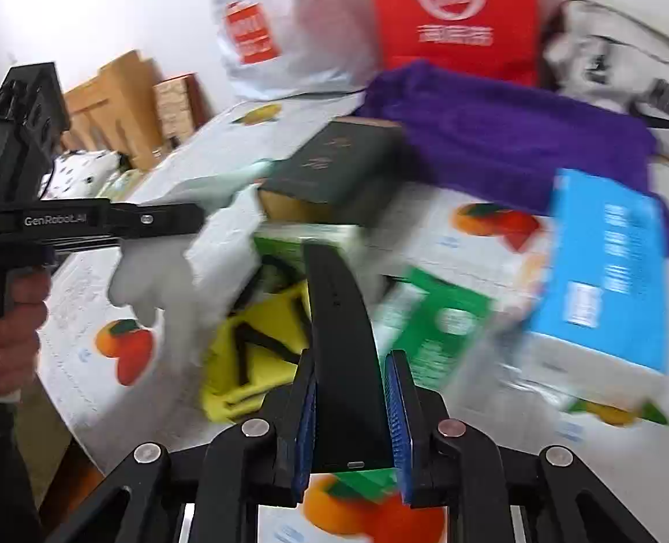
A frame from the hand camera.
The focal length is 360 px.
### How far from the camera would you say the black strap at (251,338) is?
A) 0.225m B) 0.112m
A)

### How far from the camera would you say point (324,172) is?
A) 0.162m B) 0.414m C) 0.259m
C)

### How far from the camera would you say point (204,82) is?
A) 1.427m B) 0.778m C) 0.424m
B)

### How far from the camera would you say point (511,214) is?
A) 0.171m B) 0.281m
B)

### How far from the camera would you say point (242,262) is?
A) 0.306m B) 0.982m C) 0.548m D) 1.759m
A)

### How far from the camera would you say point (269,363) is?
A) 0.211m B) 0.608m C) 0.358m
A)

